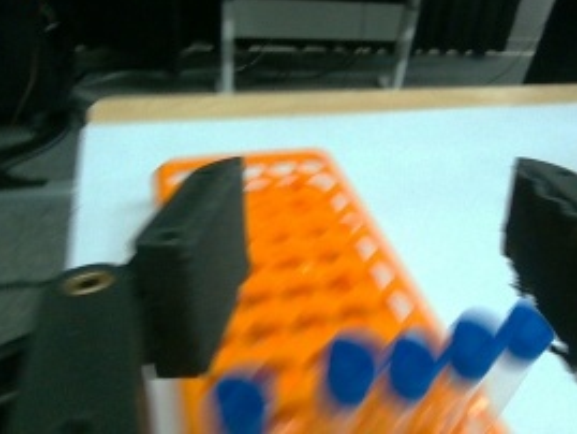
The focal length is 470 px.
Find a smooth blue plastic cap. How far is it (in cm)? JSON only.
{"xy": [352, 359], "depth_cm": 13.3}
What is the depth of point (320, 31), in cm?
190.9
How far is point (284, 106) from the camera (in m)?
0.561
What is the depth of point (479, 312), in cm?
31.2
